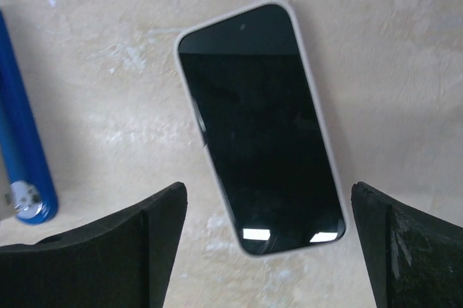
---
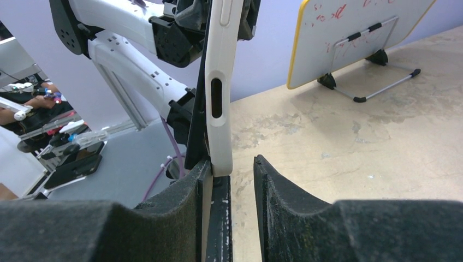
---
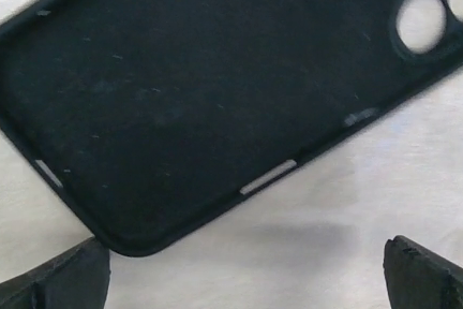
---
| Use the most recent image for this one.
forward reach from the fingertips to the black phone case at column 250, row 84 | 1.2 inches |
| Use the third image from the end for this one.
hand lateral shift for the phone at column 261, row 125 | 0.2 inches to the left |
